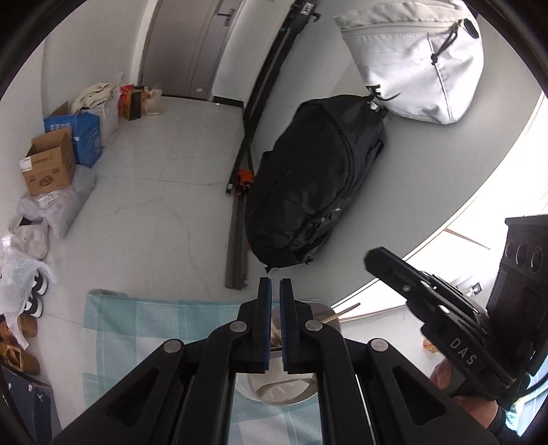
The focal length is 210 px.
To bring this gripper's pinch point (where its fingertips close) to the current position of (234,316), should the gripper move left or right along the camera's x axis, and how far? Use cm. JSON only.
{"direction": "left", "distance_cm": 6.7}

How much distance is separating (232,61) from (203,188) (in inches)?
62.05

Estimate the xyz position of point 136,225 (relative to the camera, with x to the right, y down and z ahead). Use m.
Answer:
(-0.609, -0.036, 0.799)

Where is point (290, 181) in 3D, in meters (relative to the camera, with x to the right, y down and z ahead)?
(0.034, -0.105, 0.415)

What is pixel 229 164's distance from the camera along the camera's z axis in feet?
4.211

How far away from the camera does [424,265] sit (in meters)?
0.403

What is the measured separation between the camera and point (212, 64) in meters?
1.563

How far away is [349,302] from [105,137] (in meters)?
1.548

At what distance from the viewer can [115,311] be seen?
25.3cm

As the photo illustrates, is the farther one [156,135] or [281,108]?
[156,135]

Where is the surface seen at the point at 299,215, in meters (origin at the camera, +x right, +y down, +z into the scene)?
(0.052, -0.037, 0.424)

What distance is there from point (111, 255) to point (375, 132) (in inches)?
37.75

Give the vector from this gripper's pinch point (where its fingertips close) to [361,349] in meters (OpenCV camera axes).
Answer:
(0.035, 0.011, -0.062)

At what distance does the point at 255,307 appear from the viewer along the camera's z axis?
9.4cm

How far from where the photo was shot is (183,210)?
0.950m

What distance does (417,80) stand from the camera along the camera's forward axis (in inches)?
7.40

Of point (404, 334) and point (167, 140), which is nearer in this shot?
point (404, 334)

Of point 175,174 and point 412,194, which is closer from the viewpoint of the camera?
point 412,194

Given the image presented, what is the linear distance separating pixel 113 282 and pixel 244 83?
215.2cm

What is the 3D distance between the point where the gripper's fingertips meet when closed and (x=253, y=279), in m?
0.768

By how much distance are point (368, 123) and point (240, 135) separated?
146.6 centimetres

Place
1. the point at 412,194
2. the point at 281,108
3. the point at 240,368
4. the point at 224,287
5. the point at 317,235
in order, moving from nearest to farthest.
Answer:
1. the point at 240,368
2. the point at 412,194
3. the point at 317,235
4. the point at 224,287
5. the point at 281,108

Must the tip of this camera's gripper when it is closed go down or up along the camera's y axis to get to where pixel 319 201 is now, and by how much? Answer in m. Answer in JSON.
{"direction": "up", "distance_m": 0.094}

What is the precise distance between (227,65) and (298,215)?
211.2 centimetres

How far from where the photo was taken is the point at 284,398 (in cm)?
19.6

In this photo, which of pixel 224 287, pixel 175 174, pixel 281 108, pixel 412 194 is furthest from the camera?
pixel 175 174

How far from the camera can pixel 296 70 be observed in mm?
811
